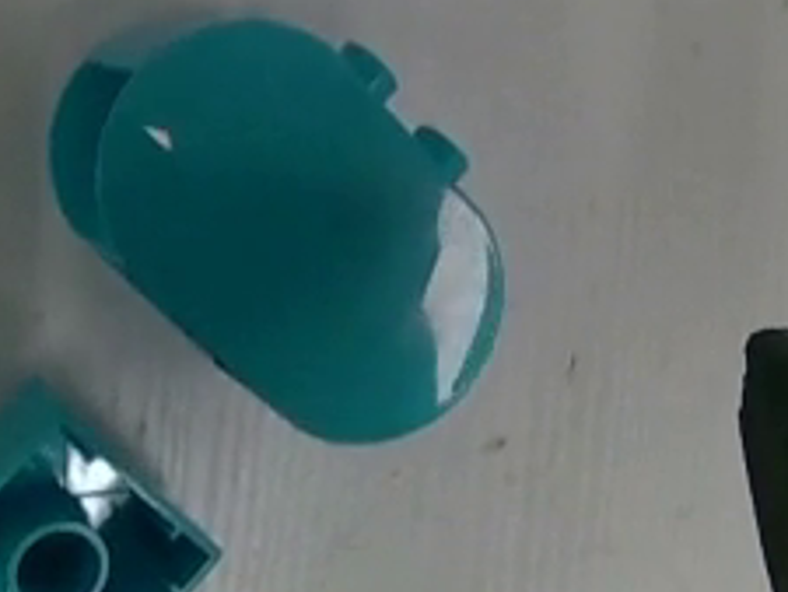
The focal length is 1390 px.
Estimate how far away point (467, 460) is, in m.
0.227
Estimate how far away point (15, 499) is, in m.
0.179
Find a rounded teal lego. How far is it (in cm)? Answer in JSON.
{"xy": [236, 166], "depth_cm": 17.1}
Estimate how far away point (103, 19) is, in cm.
19.3
